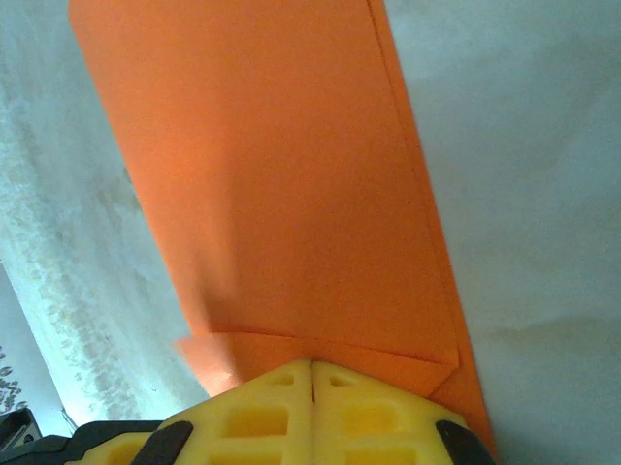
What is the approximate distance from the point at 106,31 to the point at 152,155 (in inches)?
1.47

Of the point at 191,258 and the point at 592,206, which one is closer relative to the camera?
the point at 592,206

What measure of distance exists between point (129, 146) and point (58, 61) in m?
0.056

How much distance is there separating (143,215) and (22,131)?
0.460 feet

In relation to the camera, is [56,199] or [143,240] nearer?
[143,240]

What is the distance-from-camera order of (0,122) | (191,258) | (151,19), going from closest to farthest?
(151,19)
(191,258)
(0,122)

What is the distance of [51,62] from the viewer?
0.485 feet

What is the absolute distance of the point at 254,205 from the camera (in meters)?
0.087

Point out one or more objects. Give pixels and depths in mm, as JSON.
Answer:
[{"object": "paper", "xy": [282, 174], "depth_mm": 78}]

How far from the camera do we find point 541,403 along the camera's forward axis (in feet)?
0.186

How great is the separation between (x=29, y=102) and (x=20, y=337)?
509mm

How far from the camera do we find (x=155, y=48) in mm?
94

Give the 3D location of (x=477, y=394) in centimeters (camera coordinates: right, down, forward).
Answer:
(2.8, 2.7, 6.3)

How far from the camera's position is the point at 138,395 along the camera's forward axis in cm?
22.8

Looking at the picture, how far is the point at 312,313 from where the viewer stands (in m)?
0.086

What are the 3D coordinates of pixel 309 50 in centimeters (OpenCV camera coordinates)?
(0.0, -3.1, 6.4)

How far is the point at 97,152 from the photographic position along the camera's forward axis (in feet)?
0.475

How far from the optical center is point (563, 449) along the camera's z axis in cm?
5.7
